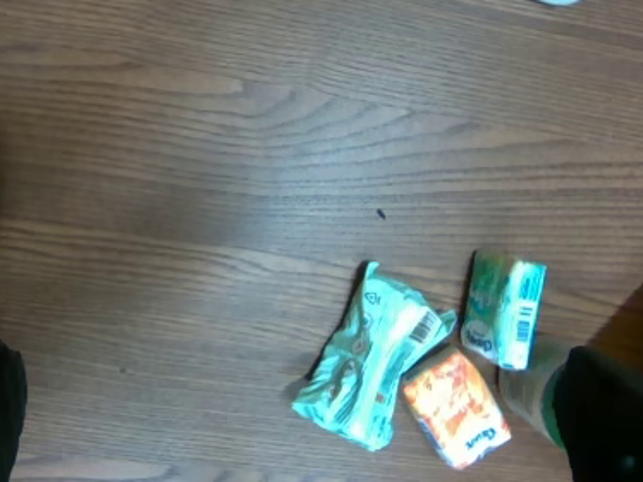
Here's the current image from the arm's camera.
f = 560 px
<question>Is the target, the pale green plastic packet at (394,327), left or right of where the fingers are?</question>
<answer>right</answer>
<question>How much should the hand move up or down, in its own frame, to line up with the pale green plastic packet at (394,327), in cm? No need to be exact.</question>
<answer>down by 20</answer>
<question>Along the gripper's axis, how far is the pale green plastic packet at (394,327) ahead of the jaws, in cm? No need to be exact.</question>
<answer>24</answer>
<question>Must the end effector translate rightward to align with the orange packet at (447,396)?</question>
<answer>Yes.</answer>
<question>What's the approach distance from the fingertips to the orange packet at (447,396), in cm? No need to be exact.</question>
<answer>22</answer>
